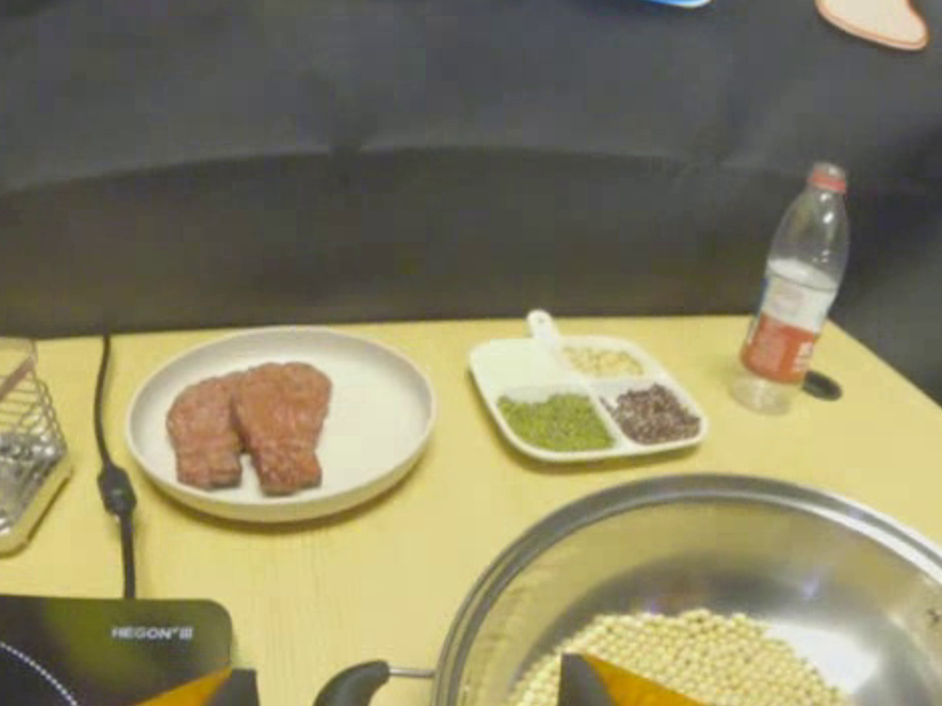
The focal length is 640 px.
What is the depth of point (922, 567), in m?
0.226
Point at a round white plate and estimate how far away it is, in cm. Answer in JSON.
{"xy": [380, 420], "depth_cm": 47.7}
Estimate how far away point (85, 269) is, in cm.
54.0
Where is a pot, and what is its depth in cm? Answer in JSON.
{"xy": [702, 541], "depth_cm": 28.5}
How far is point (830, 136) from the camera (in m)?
0.534
